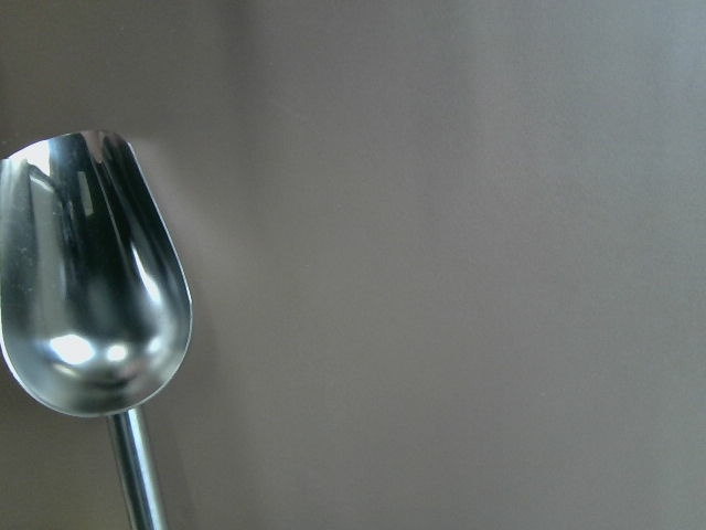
Find the depth of the point at (601, 204). In centimeters, please. Leave out the unit. 30.7
From where the camera stands, is the point at (97, 78) or the point at (259, 413) closer? point at (97, 78)
Estimate the camera's range to the steel scoop at (94, 288). In centimeters, please. Leave out the unit. 26.7
Can you tell how far the point at (6, 73) is from the camera? In centimeters, please. Leave out the unit. 26.6
Tell me if the point at (166, 263) is nearer to the camera than 60 cm. yes
